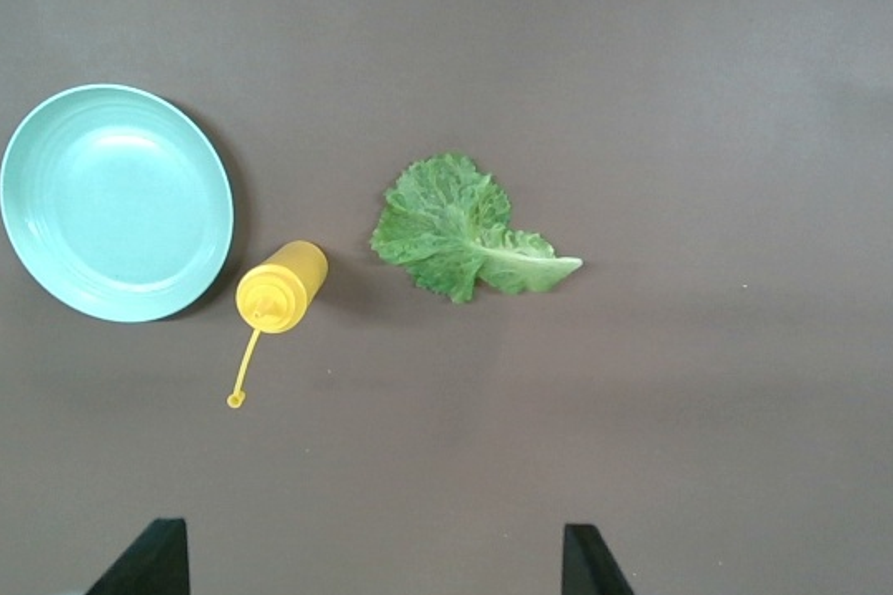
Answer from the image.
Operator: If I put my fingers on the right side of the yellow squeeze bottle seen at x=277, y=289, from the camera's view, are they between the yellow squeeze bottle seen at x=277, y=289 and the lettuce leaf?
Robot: Yes
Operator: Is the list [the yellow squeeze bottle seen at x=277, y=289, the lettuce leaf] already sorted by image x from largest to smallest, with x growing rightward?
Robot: No
